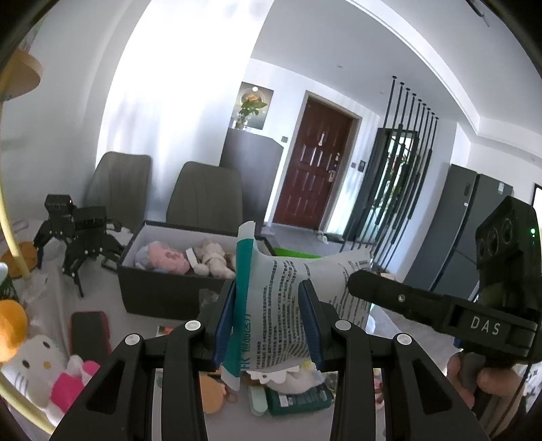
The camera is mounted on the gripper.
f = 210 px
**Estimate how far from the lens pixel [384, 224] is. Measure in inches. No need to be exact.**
92 in

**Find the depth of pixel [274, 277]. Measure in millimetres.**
116 mm

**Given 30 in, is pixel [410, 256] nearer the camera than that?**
no

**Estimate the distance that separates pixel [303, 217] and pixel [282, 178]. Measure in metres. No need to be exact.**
0.78 m

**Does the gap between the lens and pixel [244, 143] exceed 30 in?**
yes

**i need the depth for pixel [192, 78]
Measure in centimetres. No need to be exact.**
97 cm

